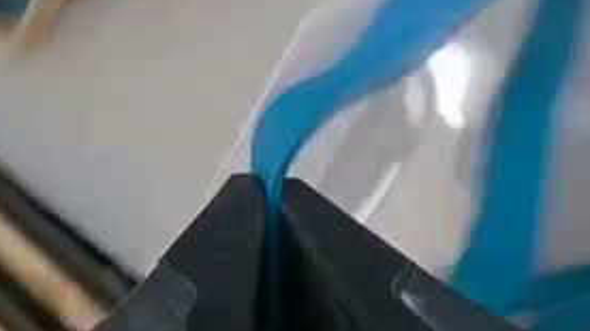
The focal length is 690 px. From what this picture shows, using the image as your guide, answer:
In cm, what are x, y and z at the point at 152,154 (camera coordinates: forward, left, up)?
(32.6, 6.8, 0.5)

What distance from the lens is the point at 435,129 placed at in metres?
0.280

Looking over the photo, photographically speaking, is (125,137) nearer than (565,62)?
No

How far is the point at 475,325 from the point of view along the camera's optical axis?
0.066 meters

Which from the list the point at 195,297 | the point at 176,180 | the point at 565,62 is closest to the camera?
the point at 195,297

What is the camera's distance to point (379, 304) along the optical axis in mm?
70

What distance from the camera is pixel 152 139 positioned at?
12.82 inches

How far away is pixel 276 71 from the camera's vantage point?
300 mm

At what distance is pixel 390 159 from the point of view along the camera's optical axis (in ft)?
0.942

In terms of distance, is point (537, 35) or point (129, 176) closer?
point (537, 35)

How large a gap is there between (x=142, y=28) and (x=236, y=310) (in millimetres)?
274

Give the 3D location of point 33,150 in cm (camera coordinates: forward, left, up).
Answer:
(35.1, 13.8, 0.7)

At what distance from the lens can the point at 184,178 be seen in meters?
0.322

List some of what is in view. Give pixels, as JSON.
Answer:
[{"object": "blue rubber band", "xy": [518, 86]}]

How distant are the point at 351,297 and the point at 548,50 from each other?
21.6 cm

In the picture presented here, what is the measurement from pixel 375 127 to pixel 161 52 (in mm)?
106

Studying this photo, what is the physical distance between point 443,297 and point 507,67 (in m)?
0.211

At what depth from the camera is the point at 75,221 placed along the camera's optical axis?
346 mm
